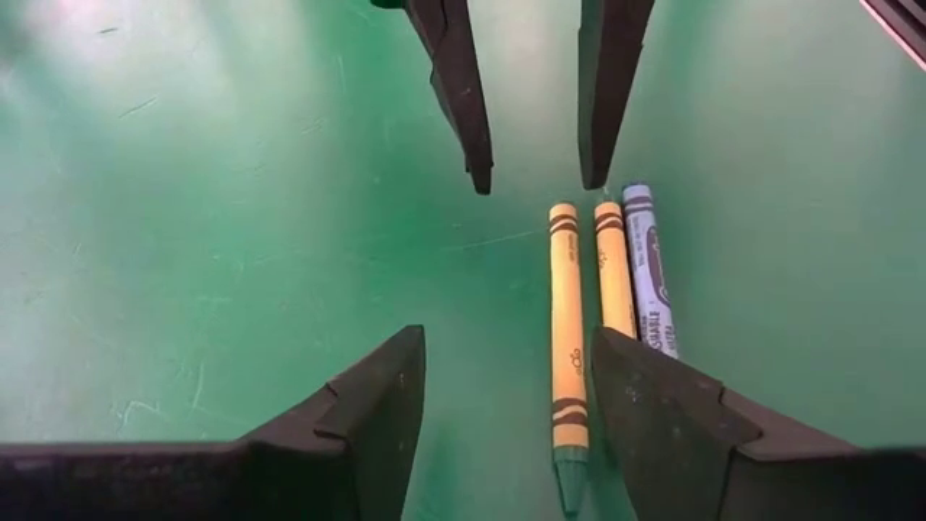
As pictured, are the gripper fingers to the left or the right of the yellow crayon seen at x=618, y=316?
Left
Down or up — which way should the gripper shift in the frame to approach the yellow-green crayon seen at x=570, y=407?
Down
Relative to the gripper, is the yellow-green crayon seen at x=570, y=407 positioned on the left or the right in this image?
Right
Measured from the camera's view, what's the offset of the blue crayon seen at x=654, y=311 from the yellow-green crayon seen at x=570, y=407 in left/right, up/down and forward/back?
25 mm to the right, 22 mm up, 13 mm forward
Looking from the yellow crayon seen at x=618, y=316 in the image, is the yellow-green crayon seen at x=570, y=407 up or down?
Down
